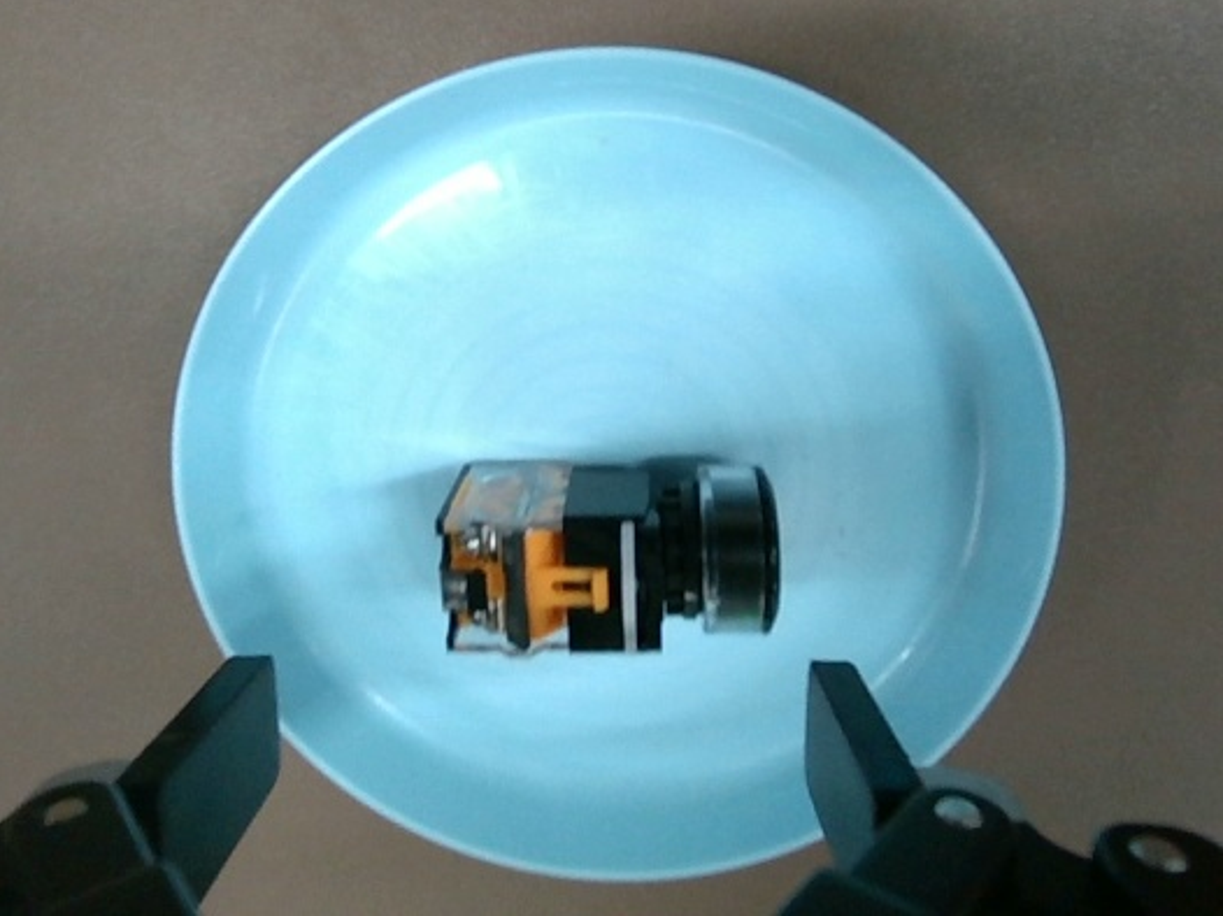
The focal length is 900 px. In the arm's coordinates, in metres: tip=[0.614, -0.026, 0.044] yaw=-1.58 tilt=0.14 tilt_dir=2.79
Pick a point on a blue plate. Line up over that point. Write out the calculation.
Blue plate: at (614, 324)
Going straight down, the gripper lands at: (549, 662)
Offset right in the image ≈ 0.013 m
Offset up in the image ≈ 0.064 m
Image right, in the arm's axes = (cos(yaw), sin(yaw)) = (cos(-1.58), sin(-1.58)) = (-0.009, -1.000)
Image up, in the arm's axes = (-sin(yaw), cos(yaw)) = (1.000, -0.009)
Move = offset right · image right + offset up · image up = 0.013 · (-0.009, -1.000) + 0.064 · (1.000, -0.009) = (0.064, -0.014) m
New position = tip + move = (0.614, -0.026) + (0.064, -0.014) = (0.678, -0.040) m
Length of the move = √(0.064² + (-0.014)²) = 0.066 m
Lined up before moving (within 0.02 m)? 0.066 ≥ 0.02, so no
